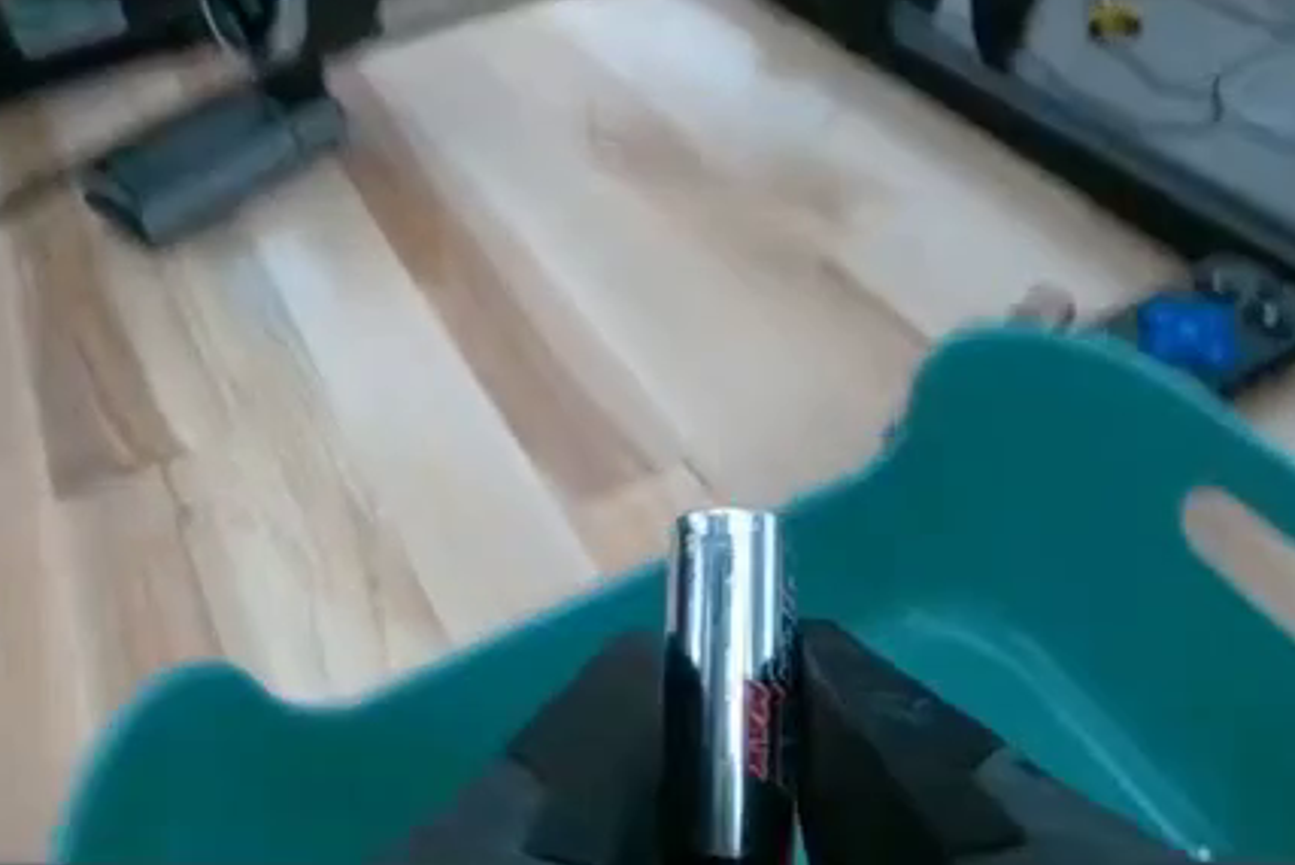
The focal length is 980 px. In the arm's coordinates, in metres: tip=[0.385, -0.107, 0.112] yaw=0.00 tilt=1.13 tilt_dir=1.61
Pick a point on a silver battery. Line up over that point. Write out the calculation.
Silver battery: pixel (729, 593)
Where the gripper would land: (714, 670)
Offset right in the image ≈ 0.001 m
Offset up in the image ≈ -0.003 m
Image right, in the arm's axes = (cos(yaw), sin(yaw)) = (cos(0.00), sin(0.00)) = (1.000, 0.000)
Image up, in the arm's axes = (-sin(yaw), cos(yaw)) = (0.000, 1.000)
Move = offset right · image right + offset up · image up = 0.001 · (1.000, 0.000) + (-0.003) · (0.000, 1.000) = (0.001, -0.003) m
New position = tip + move = (0.385, -0.107) + (0.001, -0.003) = (0.386, -0.110) m
Distance to move = √(0.001² + (-0.003)²) = 0.003 m
Already lined up (within 0.02 m)? 0.003 < 0.02, so yes
